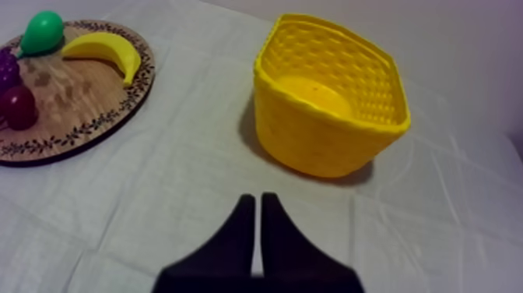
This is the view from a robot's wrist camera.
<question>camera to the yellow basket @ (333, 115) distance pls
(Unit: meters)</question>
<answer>About 0.266 m from the camera.</answer>
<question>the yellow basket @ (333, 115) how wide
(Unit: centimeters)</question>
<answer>Somewhere near 15.5 cm.</answer>
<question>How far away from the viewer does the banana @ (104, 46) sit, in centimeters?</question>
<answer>34.7 cm.</answer>
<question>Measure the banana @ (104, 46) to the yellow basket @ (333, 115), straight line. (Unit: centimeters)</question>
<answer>Straight line: 31.0 cm.</answer>
